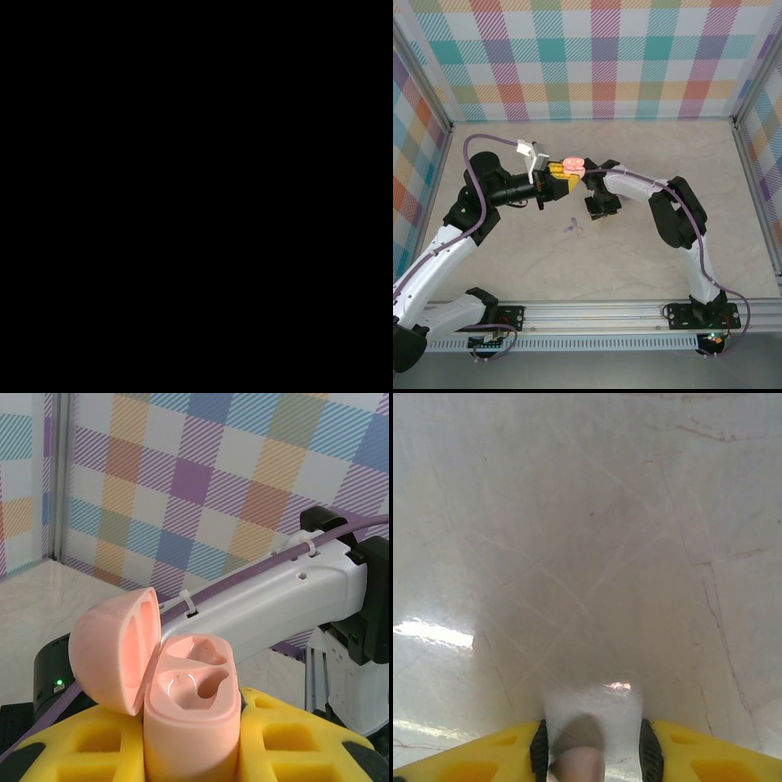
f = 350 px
Which way should you move, and how far in each direction, so you point directly at the pale pink stem at (578, 777)? Reply in plain English.
Move the gripper 0.4 centimetres left and 0.4 centimetres down.
From the camera, how far is the pale pink stem at (578, 777)? Reply in plain English.
It's roughly 8.7 centimetres from the lens.
